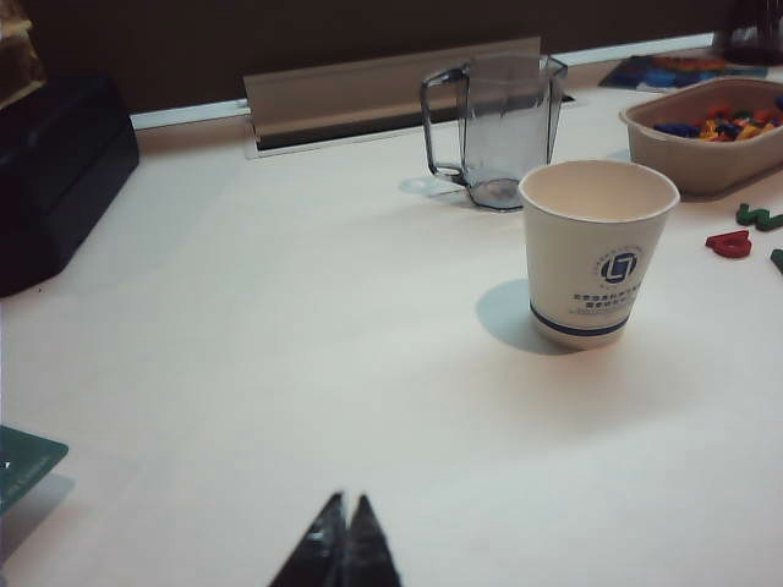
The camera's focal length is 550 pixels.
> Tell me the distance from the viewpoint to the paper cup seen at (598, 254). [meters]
0.272 m
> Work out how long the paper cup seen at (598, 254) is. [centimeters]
10.1 cm
